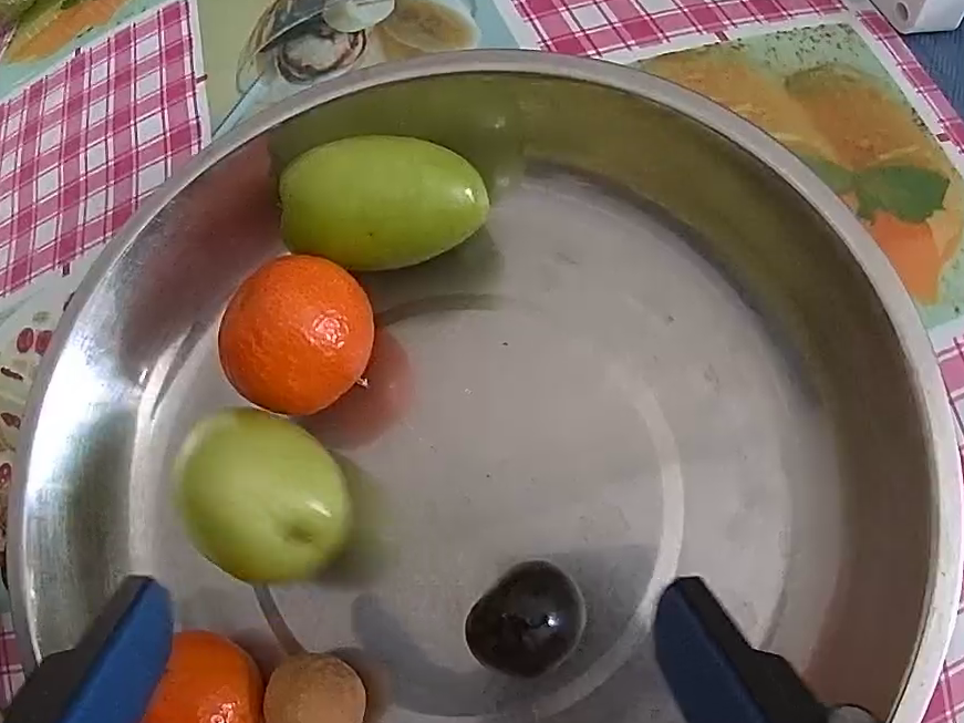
<question>To pick up the dark plum @ <526, 618>, how wide is it across? (in inches) Number only.</question>
<answer>1.0</answer>
<question>For the green jujube @ <381, 203> and the steel bowl @ <910, 350>, which is farther from the camera?</question>
<answer>green jujube</answer>
<question>Taking depth into account, what's the distance between the steel bowl @ <910, 350> and the longan @ <314, 706>? (in inches) Number only.</question>
<answer>6.2</answer>
<question>How far is the dark plum @ <526, 618> from where the picture was taken? (in inches) Number only.</question>
<answer>5.3</answer>
